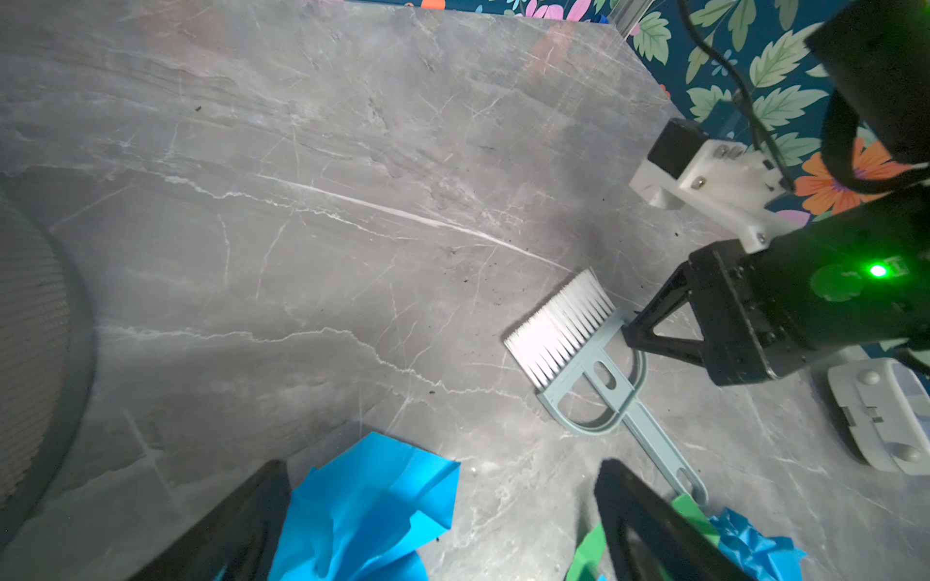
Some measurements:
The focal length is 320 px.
Suppose the hand brush near (563,342) and the blue scrap near (367,497) swapped spots. In the image, which side of the blue scrap near (367,497) would the hand brush near (563,342) then be on: right or left?
Answer:
left
When painting this scene from back to front, would the blue scrap near (367,497) be painted after the hand brush near (563,342)?
Answer:
yes
Suppose the picture is drawn on a screen starting at its top row. Which shows up first, the blue scrap near (367,497) or the hand brush near (563,342)?
Answer:
the hand brush
With a left-right mirroring error, which side of the gripper would the hand brush near (563,342) show up on in the camera image, left or right?
Answer:
left
